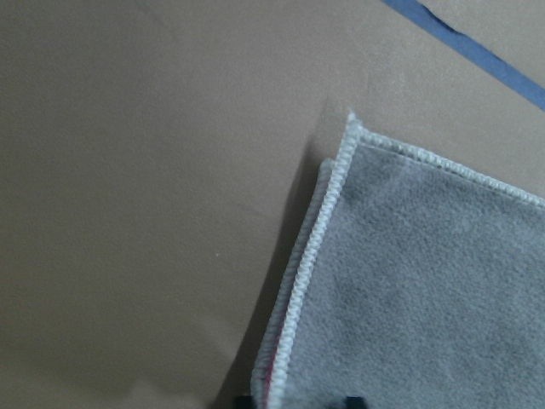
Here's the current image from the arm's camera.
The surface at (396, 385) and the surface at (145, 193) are 13.2 cm apart.
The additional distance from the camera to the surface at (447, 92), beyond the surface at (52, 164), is 3.8 cm.
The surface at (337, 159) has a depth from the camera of 17.0 cm.
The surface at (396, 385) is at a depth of 16.8 cm.
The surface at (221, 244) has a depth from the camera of 16.1 cm.
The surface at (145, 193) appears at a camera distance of 15.5 cm.
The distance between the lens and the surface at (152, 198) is 15.6 cm.
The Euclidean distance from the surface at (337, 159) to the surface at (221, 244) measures 6.1 cm.
